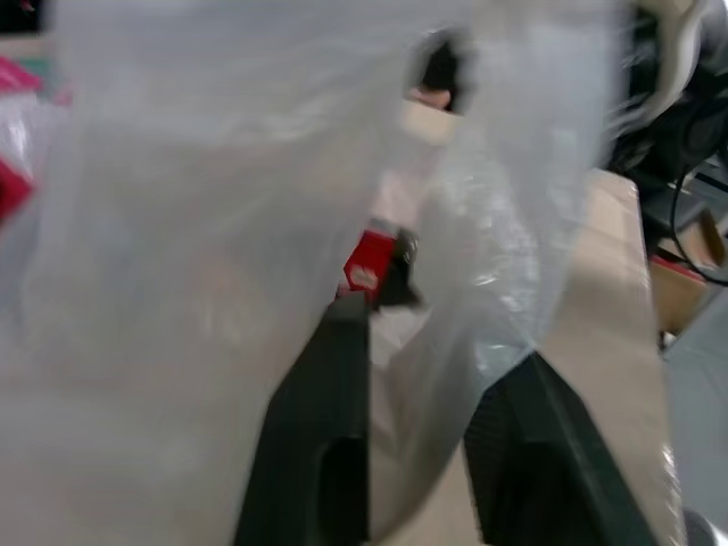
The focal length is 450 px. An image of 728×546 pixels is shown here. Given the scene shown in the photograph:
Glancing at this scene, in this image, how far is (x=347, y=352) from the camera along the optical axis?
6.4 centimetres

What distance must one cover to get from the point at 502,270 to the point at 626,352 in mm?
288

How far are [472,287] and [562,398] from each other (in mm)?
20

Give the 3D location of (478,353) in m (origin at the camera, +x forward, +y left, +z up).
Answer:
(0.063, -0.016, -0.011)

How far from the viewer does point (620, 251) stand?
1.333 ft

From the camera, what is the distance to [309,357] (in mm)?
65

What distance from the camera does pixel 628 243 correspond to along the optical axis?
420 mm

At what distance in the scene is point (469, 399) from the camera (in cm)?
6.3

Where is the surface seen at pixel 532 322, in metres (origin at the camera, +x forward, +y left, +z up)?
(0.066, -0.025, -0.007)

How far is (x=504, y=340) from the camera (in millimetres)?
64

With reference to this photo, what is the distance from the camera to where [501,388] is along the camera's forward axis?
61 mm

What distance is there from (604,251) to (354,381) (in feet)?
1.330

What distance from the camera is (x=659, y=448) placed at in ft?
0.805

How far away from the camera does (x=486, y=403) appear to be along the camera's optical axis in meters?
0.062

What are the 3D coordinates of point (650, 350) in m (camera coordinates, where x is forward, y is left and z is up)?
(0.308, -0.198, -0.053)
